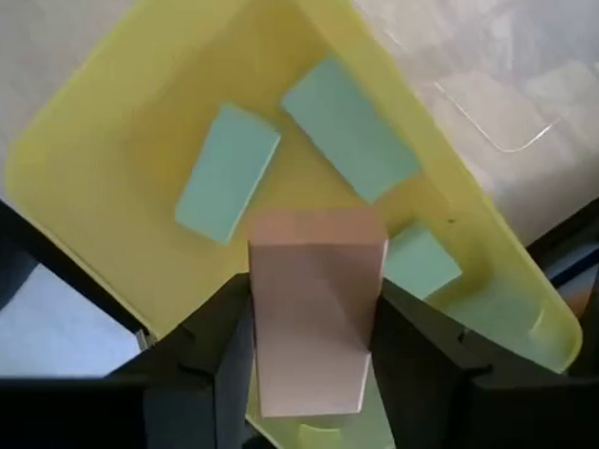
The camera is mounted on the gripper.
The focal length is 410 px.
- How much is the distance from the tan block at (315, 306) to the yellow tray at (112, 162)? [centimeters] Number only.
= 15.4
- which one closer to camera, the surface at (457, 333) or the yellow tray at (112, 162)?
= surface at (457, 333)
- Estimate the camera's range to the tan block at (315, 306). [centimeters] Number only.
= 8.9
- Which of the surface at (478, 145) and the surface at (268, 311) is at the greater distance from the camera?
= surface at (478, 145)
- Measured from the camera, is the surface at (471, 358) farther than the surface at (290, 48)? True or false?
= False
